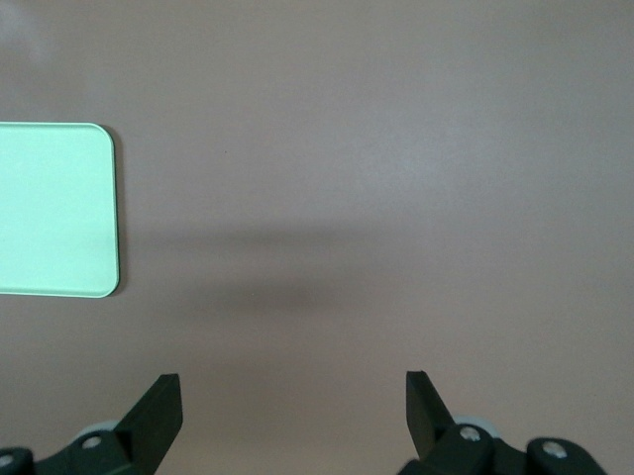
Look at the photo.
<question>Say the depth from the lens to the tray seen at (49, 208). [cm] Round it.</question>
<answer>59cm, roughly.</answer>
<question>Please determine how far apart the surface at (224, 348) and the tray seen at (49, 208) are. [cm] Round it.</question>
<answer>Best guess: 35cm.</answer>
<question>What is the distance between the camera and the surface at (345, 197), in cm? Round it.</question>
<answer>I'd estimate 55cm.</answer>
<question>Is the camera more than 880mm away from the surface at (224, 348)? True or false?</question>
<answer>false</answer>
